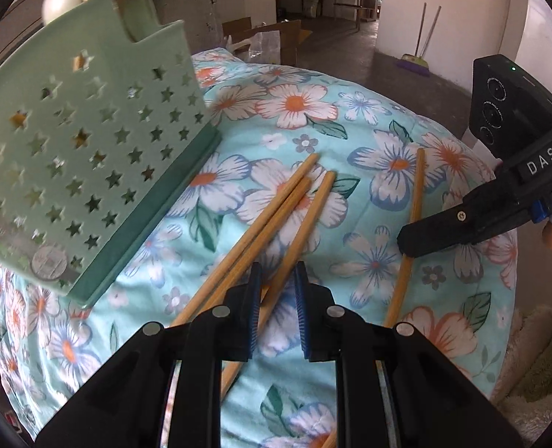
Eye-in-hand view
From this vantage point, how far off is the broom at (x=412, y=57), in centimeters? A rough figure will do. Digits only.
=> 139
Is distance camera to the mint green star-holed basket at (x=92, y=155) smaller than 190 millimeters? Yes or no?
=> Yes
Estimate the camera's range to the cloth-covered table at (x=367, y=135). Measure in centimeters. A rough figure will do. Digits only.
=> 16
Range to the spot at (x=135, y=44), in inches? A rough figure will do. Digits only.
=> 3
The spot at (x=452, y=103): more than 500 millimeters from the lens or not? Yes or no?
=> Yes
